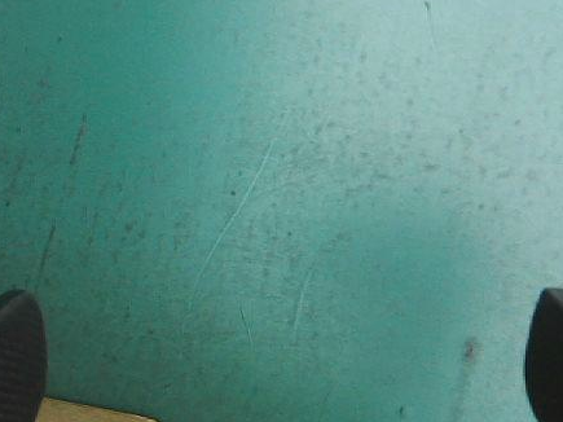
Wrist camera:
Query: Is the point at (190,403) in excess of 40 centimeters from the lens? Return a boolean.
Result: false
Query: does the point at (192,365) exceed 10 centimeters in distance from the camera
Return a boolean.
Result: true
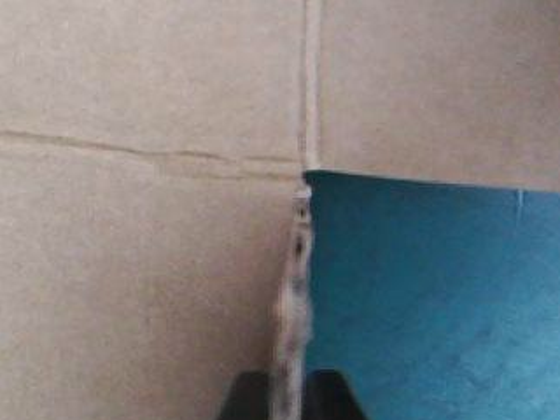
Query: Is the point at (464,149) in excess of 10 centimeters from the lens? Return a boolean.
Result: true
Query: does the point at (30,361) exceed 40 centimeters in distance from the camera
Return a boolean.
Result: false
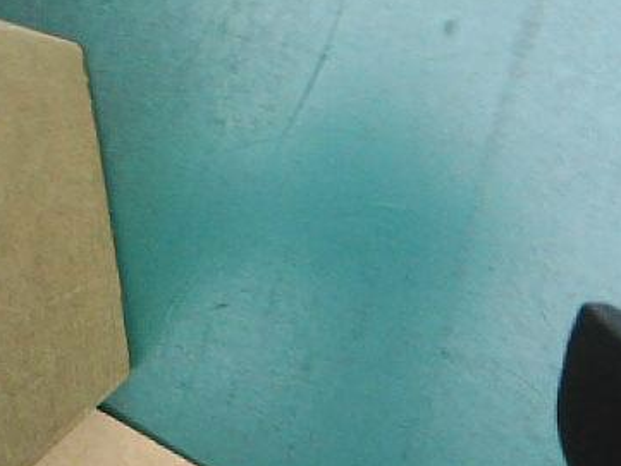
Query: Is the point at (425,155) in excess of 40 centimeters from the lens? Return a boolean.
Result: false
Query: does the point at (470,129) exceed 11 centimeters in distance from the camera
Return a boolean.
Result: true
